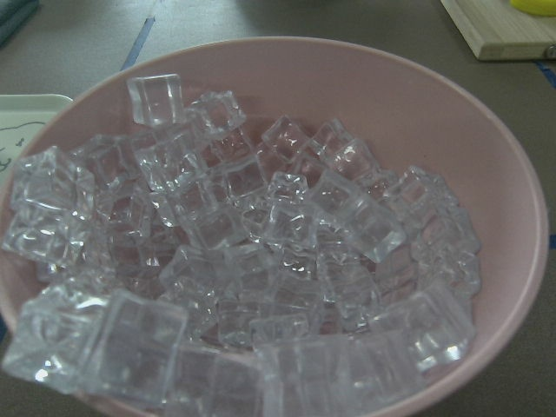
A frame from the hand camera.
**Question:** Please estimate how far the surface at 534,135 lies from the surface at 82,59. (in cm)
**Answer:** 42.4

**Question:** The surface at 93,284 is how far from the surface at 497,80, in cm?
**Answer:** 37.3

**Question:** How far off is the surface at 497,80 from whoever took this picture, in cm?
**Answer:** 36.3

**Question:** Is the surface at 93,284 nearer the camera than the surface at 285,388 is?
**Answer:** No

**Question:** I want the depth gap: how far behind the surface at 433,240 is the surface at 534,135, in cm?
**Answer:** 13.2

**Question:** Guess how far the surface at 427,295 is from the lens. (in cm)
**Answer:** 13.8

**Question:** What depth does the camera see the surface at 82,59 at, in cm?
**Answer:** 41.4

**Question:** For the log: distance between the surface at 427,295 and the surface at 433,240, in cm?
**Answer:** 4.8

